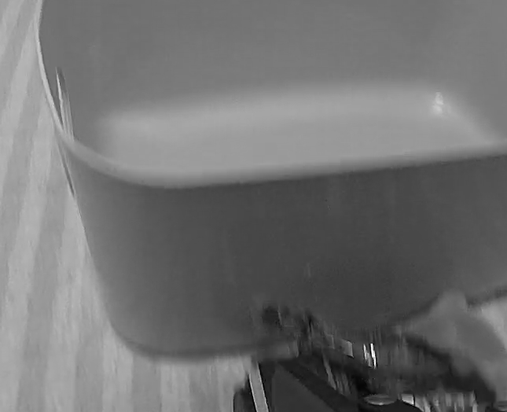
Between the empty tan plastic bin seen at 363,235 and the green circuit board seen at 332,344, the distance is 0.046 m.
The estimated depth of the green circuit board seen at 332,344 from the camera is 0.218 m.
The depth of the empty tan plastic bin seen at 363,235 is 0.203 m.
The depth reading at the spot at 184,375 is 0.242 m.
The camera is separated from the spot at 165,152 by 0.348 m.
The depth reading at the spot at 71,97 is 0.303 m.
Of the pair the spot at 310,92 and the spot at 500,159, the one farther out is the spot at 310,92.
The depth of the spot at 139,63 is 0.344 m.
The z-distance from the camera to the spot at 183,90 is 0.366 m.
